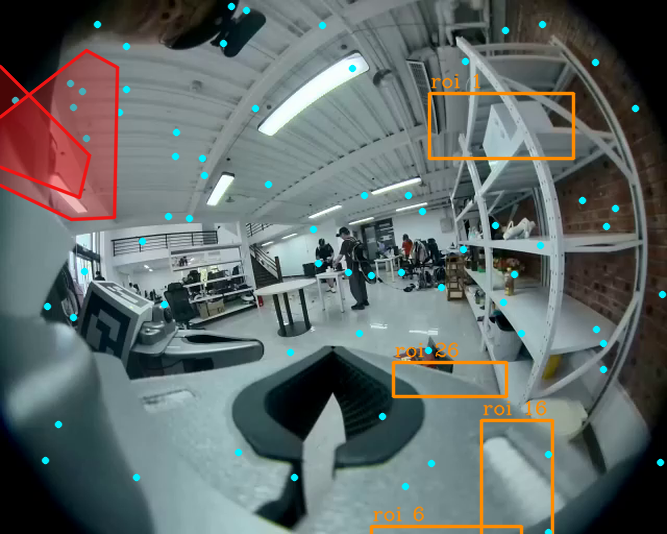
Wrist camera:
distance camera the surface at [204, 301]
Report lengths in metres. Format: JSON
{"answer_m": 3.18}
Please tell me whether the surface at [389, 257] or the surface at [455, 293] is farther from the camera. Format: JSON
{"answer": "surface at [389, 257]"}
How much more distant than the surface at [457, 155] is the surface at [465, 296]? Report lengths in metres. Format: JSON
{"answer_m": 0.84}
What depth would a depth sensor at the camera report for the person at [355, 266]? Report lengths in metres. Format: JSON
{"answer_m": 2.92}
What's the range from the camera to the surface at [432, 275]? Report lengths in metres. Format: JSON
{"answer_m": 3.63}
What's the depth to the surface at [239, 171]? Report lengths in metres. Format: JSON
{"answer_m": 2.33}
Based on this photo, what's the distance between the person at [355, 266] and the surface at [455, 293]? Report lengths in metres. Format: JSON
{"answer_m": 1.91}
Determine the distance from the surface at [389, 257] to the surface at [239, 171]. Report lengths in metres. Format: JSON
{"answer_m": 4.61}
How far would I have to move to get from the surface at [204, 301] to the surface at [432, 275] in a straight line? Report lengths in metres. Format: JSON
{"answer_m": 5.71}
